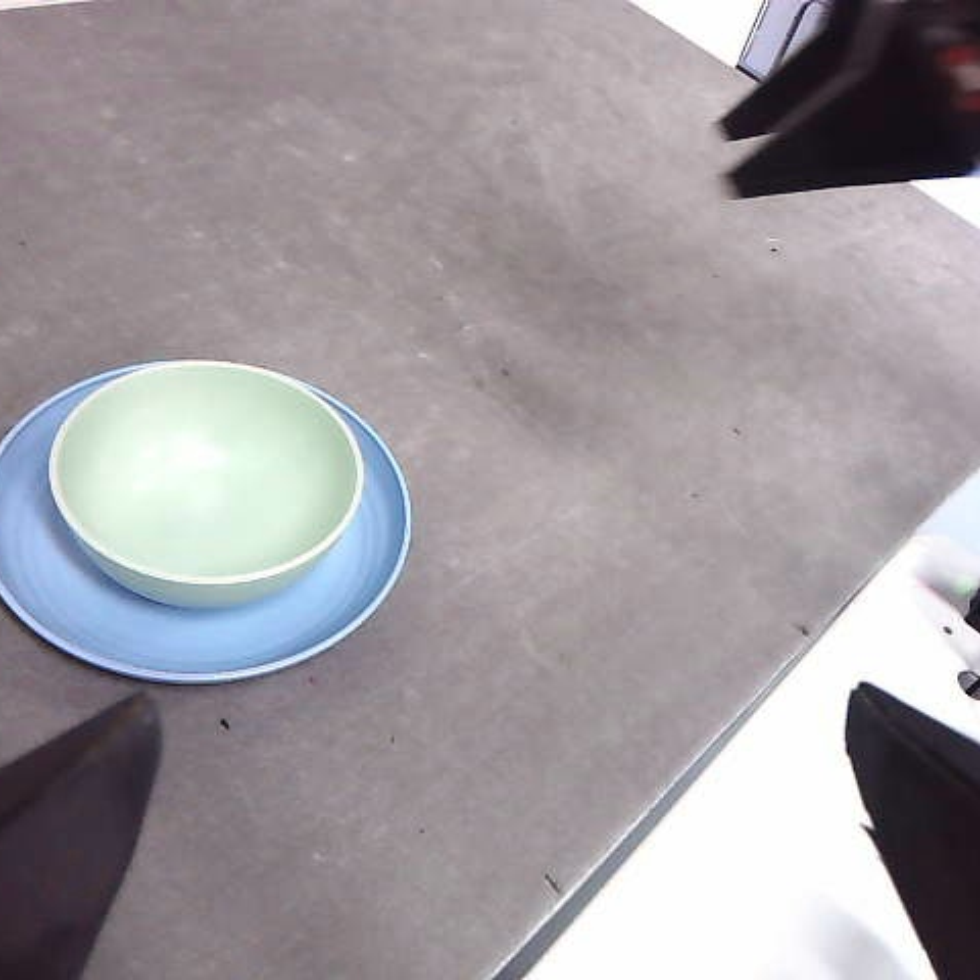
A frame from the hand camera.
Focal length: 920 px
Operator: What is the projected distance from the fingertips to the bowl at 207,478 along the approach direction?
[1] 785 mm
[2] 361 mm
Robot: 2
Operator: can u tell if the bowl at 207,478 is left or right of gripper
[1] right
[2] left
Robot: 2
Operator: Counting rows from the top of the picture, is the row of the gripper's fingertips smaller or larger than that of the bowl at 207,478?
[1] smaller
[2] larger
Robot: 2
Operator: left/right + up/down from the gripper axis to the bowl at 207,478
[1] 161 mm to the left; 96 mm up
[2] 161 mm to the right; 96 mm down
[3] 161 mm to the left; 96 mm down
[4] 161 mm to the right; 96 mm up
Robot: 3
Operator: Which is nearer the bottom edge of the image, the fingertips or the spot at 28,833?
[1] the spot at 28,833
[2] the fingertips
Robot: 1
